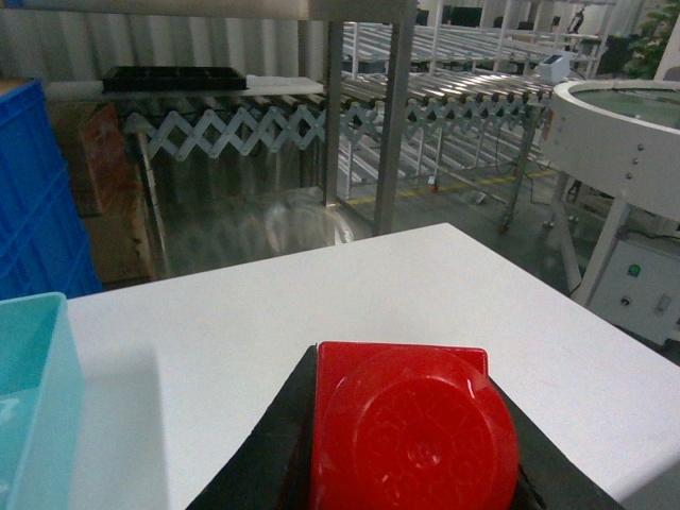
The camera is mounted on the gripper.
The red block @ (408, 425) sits 6 centimeters from the camera.
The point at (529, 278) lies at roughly 66 centimeters from the camera.
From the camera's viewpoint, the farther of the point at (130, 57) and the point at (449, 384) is the point at (130, 57).
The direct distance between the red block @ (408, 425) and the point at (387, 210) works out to 111 centimeters.
